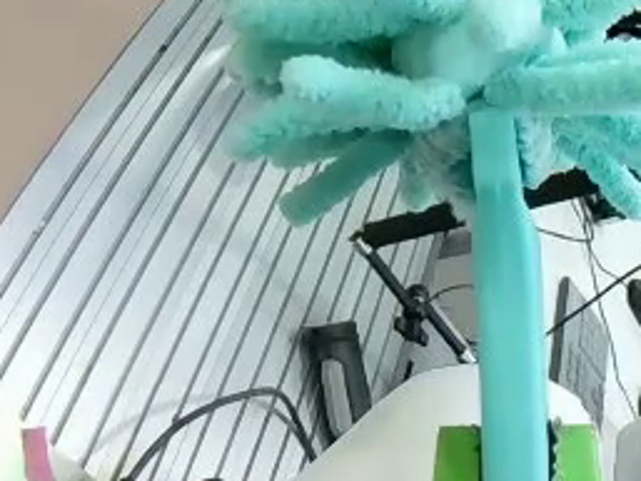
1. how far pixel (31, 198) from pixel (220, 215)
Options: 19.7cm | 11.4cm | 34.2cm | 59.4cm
19.7cm
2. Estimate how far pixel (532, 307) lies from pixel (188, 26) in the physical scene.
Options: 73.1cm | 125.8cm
73.1cm
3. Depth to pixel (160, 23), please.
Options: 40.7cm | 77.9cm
77.9cm
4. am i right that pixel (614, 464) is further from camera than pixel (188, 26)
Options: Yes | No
Yes
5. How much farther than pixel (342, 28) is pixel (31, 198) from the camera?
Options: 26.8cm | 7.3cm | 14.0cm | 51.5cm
51.5cm
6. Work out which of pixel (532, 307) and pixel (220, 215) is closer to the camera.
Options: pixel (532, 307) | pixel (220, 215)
pixel (532, 307)
